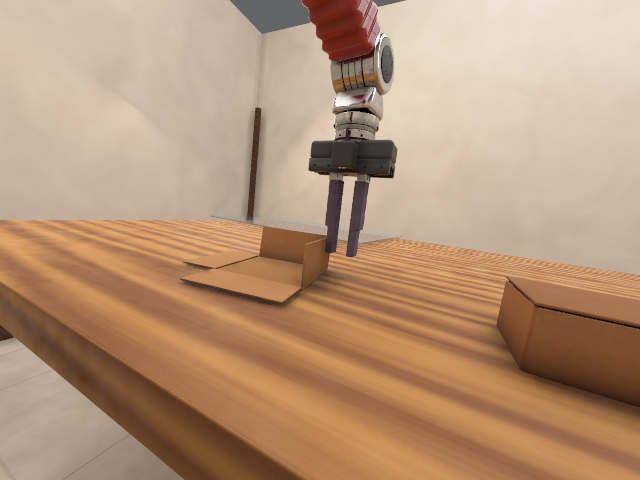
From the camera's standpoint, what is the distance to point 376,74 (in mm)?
342

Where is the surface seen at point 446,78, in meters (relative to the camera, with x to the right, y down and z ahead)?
(0.962, -1.228, 1.905)

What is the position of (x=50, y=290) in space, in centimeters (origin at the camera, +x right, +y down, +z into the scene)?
(-27.0, 5.1, 25.1)

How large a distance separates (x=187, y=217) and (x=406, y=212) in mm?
1869

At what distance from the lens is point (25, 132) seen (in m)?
1.27

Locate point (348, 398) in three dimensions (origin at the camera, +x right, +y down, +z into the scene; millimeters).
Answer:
(17, 97, 153)

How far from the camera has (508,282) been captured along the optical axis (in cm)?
27.4

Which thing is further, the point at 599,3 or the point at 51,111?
the point at 599,3

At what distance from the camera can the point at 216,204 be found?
7.921 feet

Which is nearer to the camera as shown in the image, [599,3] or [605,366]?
[605,366]

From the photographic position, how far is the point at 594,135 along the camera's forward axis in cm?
157.9

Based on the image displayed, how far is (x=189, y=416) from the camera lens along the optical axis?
0.448ft

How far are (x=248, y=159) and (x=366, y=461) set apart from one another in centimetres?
287.1

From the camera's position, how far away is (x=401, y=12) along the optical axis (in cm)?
200.8

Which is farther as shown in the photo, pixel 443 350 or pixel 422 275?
pixel 422 275

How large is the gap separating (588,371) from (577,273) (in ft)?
2.73

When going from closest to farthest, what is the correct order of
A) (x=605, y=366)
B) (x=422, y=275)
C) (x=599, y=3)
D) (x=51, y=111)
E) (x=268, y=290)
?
(x=605, y=366), (x=268, y=290), (x=422, y=275), (x=51, y=111), (x=599, y=3)

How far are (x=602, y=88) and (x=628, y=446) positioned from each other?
2.36 meters

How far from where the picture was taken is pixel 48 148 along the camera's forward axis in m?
1.35

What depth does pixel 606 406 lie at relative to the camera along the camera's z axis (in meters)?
0.17

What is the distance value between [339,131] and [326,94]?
2293 mm

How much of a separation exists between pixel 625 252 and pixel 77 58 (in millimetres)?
3434

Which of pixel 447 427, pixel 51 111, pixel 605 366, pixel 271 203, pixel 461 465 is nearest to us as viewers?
pixel 461 465
